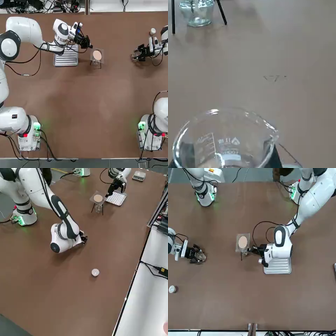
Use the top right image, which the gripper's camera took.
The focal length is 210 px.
The camera is separated from the point at (285, 99) by 262 mm.
The nearer to the camera, of the point at (200, 21) and the point at (214, 123), is the point at (214, 123).
The distance between the lens and the point at (216, 11) is 552 mm.
From the point at (200, 21) to the point at (312, 4) it is 307 mm.
